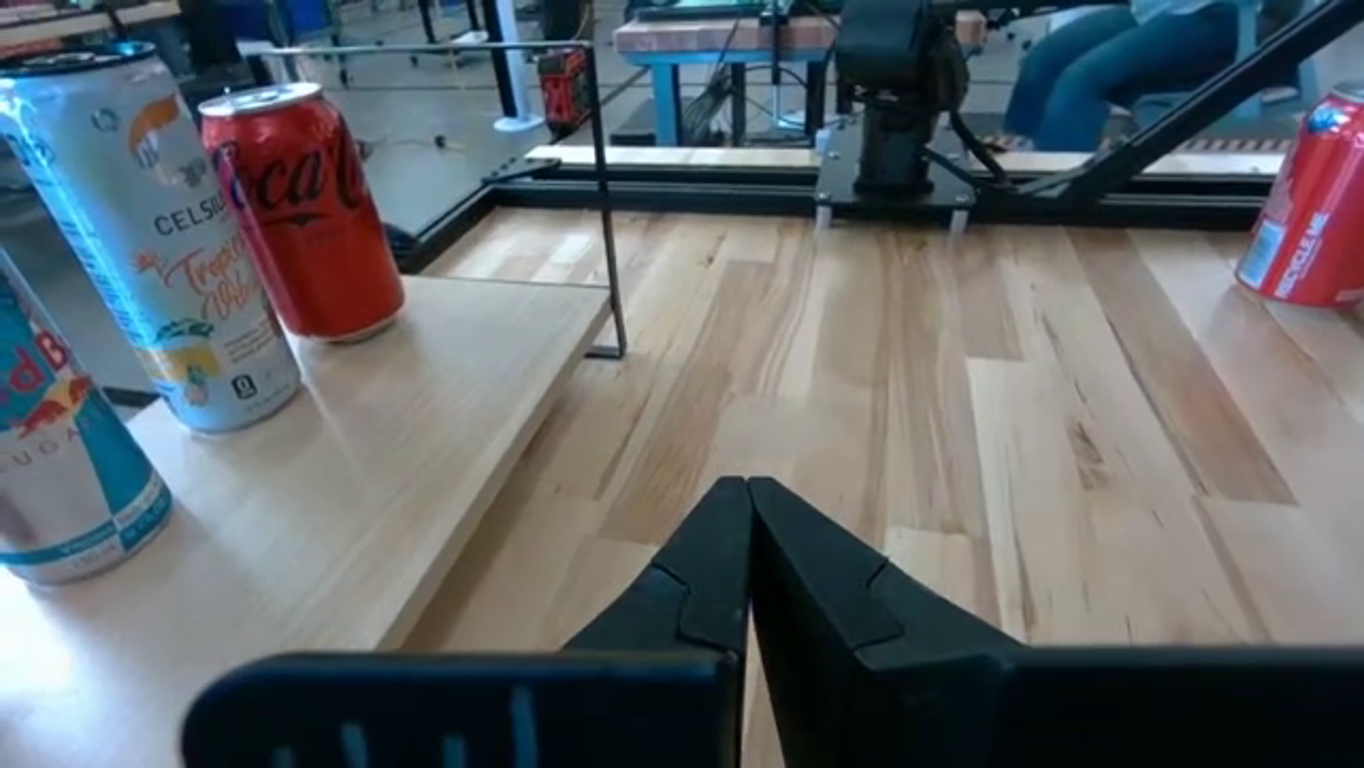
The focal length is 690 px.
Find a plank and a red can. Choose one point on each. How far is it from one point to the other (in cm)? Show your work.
Plank: at (333, 500), depth ≈ 27.7 cm
Red can: at (278, 135), depth ≈ 31.4 cm
Offset in the image plane ≈ 16.7 cm
Depth offset = 31.4 − 27.7 = 3.7 cm
Total distance = √(offset in the image plane² + depth offset²) = √(16.7² + 3.7²) = 17.1 cm
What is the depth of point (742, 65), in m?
1.565
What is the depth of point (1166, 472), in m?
0.321
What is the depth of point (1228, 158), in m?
0.617
